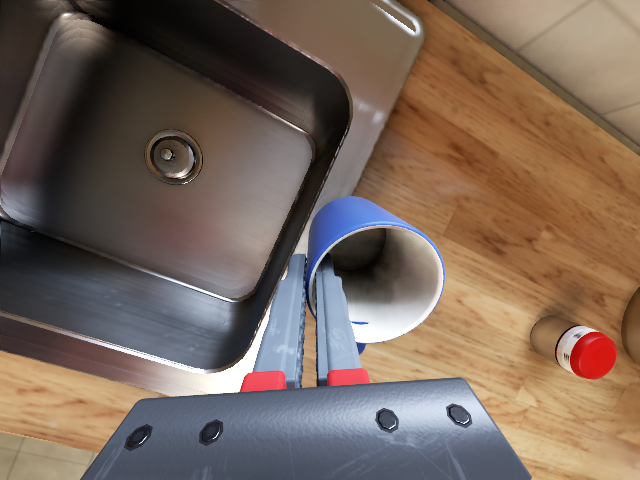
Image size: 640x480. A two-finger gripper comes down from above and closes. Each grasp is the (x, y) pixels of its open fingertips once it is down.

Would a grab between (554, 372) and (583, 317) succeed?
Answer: Yes

